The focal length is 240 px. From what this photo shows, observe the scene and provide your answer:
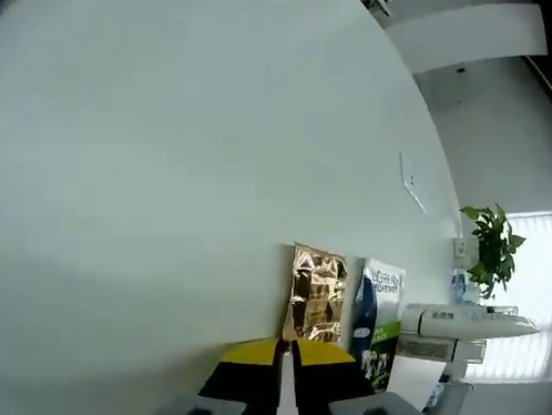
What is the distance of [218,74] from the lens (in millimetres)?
120

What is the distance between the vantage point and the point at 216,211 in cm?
11.0

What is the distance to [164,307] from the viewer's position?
85 mm

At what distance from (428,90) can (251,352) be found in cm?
343.3

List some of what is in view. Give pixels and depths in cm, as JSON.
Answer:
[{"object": "gold foil sachet", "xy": [318, 294], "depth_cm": 13.8}]

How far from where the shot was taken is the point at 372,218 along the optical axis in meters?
0.219

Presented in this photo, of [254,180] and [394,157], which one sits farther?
[394,157]

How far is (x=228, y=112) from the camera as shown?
122mm

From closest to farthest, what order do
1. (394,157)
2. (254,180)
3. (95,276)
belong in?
1. (95,276)
2. (254,180)
3. (394,157)

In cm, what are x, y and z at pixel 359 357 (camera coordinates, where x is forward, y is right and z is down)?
(16.1, 7.2, 12.7)

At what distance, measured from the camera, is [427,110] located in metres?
0.753

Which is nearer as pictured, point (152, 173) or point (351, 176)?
point (152, 173)

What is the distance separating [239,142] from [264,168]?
0.81 inches

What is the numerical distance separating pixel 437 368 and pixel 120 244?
1.055m

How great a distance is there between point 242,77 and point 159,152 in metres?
0.075

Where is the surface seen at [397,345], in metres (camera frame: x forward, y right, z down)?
(0.213, 0.143, 0.159)

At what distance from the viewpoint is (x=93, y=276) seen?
68mm

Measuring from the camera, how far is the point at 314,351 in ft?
0.292
